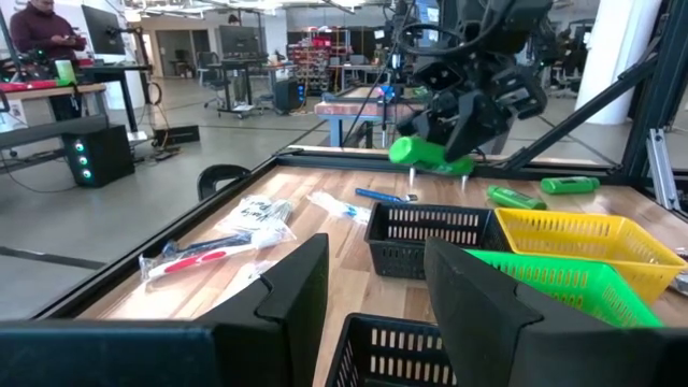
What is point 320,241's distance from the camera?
3.96 inches

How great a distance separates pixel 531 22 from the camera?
1.254ft

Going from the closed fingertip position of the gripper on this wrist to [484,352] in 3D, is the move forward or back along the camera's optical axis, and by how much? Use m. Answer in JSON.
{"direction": "back", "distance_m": 0.039}

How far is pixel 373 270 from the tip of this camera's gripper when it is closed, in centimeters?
31.1

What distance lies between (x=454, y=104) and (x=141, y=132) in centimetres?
381.4

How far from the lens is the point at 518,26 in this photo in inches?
15.21

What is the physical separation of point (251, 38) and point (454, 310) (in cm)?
478.8

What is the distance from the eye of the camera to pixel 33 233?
2.142 meters

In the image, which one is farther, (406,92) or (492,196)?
(406,92)

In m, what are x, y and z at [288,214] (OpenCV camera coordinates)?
(-0.090, 0.026, 0.547)

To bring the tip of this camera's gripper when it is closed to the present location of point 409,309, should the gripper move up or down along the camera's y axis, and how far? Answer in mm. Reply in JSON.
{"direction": "down", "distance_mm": 93}

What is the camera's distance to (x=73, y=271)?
1.769 meters

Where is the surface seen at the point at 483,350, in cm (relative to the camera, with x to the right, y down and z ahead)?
(2.8, 3.1, 7.1)

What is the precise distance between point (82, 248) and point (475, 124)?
2.328 metres

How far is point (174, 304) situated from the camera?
36.0 cm

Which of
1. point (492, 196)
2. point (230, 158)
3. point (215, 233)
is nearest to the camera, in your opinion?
point (215, 233)

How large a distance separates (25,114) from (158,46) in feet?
6.217

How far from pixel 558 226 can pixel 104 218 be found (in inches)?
105.21

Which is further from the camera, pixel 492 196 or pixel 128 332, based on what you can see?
pixel 492 196

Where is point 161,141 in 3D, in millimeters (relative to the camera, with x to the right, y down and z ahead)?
(-1882, -579, 3544)

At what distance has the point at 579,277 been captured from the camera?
12.71 inches

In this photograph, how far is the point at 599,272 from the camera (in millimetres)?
317

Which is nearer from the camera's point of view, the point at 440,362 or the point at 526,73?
the point at 440,362

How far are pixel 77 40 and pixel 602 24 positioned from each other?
5.060 metres

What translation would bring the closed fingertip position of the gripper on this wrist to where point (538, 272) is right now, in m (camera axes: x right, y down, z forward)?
(0.172, 0.052, 0.221)

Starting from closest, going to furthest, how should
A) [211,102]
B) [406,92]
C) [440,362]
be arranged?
[440,362] < [406,92] < [211,102]

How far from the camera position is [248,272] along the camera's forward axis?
400 mm
